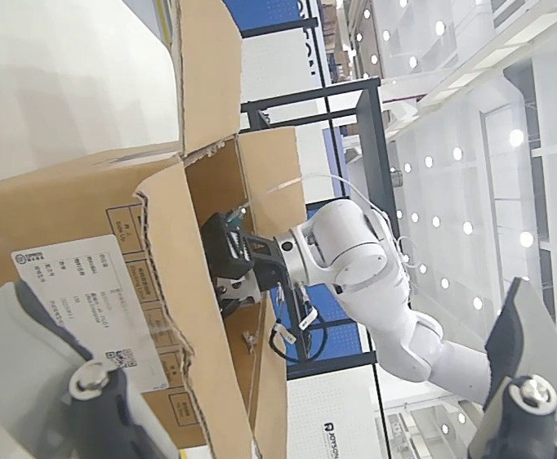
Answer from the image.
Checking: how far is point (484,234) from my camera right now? 572.6 cm or so.
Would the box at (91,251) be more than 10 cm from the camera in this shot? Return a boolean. true
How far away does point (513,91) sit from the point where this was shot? 494.9 cm from the camera.
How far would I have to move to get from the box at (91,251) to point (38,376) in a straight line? Roughly 19.3 cm in a straight line.
